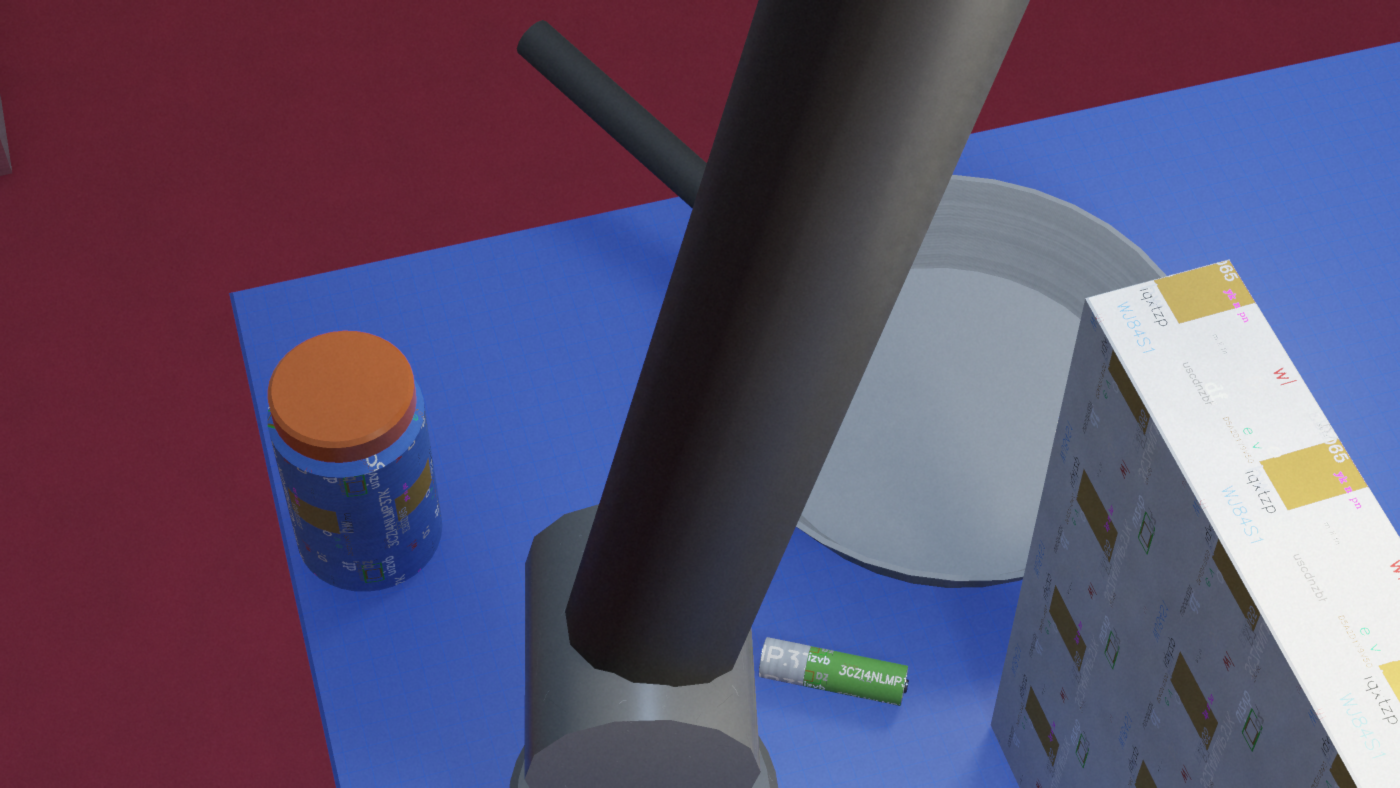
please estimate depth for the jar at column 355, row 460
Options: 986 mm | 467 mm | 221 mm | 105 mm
986 mm
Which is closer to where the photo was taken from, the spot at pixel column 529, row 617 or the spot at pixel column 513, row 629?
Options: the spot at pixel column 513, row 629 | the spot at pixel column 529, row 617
the spot at pixel column 529, row 617
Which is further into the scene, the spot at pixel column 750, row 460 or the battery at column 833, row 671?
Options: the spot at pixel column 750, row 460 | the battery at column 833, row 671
the battery at column 833, row 671
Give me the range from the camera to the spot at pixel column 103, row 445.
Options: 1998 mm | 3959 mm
1998 mm
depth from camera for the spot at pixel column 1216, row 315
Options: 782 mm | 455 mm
782 mm
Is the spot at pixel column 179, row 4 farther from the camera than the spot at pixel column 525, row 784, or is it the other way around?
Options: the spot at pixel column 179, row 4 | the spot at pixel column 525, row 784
the spot at pixel column 179, row 4
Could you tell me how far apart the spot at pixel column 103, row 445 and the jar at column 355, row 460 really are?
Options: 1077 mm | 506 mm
1077 mm
